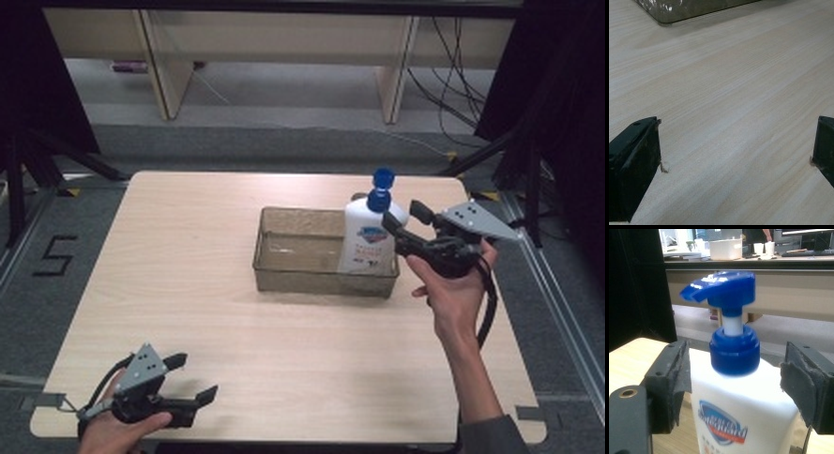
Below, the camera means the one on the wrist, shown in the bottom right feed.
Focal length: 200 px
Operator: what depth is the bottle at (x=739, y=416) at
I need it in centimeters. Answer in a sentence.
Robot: The bottle at (x=739, y=416) sits 13.9 centimeters from the camera.
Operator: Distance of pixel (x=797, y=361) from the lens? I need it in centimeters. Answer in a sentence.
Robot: The distance between the lens and pixel (x=797, y=361) is 9.2 centimeters.
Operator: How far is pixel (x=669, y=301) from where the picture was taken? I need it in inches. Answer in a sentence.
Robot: In camera coordinates, pixel (x=669, y=301) has a depth of 56.9 inches.
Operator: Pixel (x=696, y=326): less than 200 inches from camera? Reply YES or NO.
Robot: YES
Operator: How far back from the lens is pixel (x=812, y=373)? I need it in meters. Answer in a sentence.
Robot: Pixel (x=812, y=373) sits 0.080 meters from the camera.
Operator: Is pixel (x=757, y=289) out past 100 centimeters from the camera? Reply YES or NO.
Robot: YES
